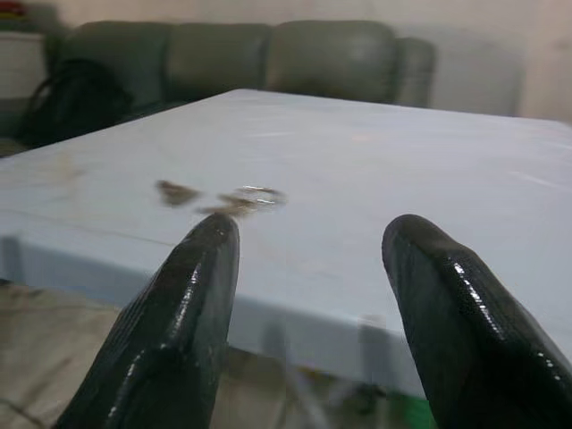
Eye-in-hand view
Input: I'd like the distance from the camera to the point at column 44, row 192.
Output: The point at column 44, row 192 sits about 31.7 cm away.
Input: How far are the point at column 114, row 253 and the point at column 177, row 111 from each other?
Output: Straight line: 51.1 cm.
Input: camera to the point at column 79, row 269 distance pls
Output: 23.0 cm.
